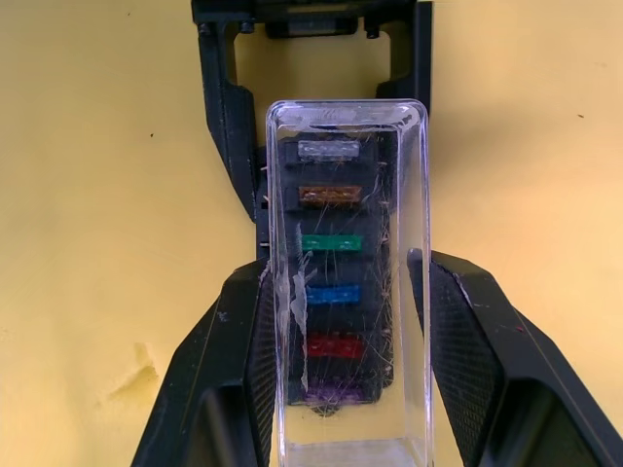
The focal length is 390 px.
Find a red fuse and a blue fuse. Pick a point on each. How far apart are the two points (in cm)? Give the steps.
Red fuse: at (321, 345), depth: about 11.2 cm
Blue fuse: at (343, 294), depth: about 10.5 cm
Gap across the image: about 1.7 cm
Depth gap = 11.2 - 10.5 = 0.7 cm
Distance = sqrt(gap across the image^2 + depth gap^2) = sqrt(1.7^2 + 0.7^2) = 1.8 cm
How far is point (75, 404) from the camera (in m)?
0.144
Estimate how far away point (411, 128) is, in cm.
10.0
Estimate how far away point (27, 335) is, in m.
0.143
